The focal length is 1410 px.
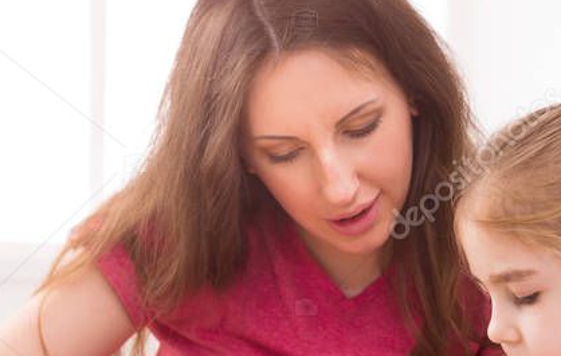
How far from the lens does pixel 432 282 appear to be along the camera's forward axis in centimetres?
162

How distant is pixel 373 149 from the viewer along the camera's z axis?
1.49 m

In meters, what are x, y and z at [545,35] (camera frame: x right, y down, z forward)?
(0.69, -0.37, 3.65)

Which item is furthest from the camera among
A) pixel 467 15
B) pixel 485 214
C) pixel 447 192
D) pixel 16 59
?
pixel 467 15

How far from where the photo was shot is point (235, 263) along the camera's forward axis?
1.65 meters

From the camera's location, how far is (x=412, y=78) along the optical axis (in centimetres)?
157

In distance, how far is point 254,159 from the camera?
156 centimetres

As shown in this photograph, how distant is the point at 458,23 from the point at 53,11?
3.81 feet

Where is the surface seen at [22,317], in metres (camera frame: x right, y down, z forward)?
(-0.28, 0.15, 1.54)

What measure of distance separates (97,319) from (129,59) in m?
1.95

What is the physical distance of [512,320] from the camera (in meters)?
1.33

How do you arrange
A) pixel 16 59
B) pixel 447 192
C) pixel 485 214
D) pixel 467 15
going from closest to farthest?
1. pixel 485 214
2. pixel 447 192
3. pixel 16 59
4. pixel 467 15

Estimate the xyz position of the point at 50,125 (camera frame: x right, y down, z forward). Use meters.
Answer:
(-0.53, -0.12, 3.34)

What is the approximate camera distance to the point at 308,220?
155cm

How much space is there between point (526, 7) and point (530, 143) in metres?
2.38

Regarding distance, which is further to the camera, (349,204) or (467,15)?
(467,15)

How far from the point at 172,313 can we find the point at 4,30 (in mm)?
1775

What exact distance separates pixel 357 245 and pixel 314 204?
0.08 metres

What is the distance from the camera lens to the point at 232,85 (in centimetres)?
150

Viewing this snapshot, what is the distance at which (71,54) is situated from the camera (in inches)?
132

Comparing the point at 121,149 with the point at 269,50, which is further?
the point at 121,149

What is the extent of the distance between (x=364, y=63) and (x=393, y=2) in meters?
0.09

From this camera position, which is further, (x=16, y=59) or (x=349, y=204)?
(x=16, y=59)
